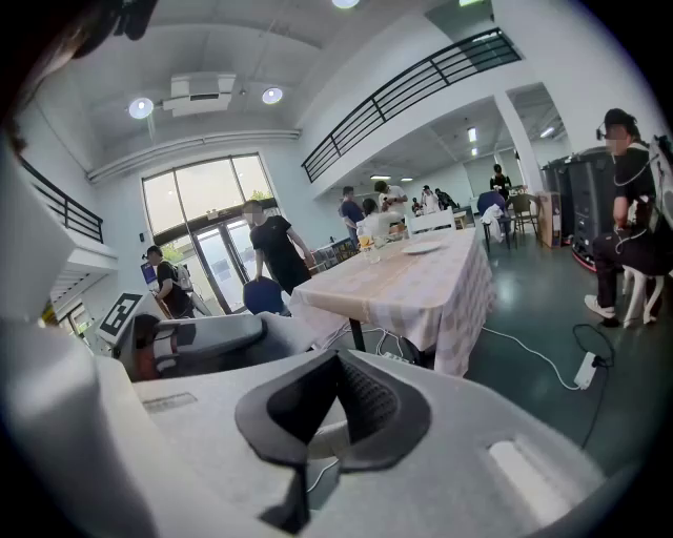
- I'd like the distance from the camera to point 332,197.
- Depth: 5052 millimeters.
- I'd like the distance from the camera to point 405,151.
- Depth: 3279 millimeters.
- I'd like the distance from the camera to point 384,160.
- Depth: 3679 millimeters.
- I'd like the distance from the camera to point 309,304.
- Depth: 653 millimeters.
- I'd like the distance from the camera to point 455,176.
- Depth: 3977 millimeters.
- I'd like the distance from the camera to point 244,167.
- Depth: 3727 millimeters.
